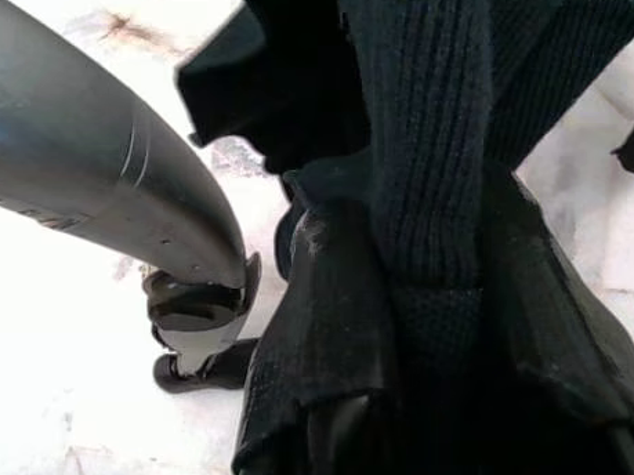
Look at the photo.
**Along the viewing direction, how far away is the spot at 593,24? A rough figure will do.**
Approx. 8 cm

**distance from camera to the spot at 160,437? A rough figure will do.**
Approx. 75 cm

**Which has the larger distance to the camera, the spot at 137,26 or the spot at 576,300?**
The spot at 137,26

**What's the straight distance from the spot at 160,437 over to the spot at 620,298? A rough figure will do.**
Approx. 64 cm

**Report the depth value at the spot at 620,298. A rough figure will do.**
Approx. 71 cm

**I'm trying to figure out if the spot at 375,265 or the spot at 573,80 is closer to the camera. Which?**
The spot at 375,265

**Kindly provide the distance between the spot at 573,80 and the spot at 137,26. A rough figure will do.**
Approx. 104 cm

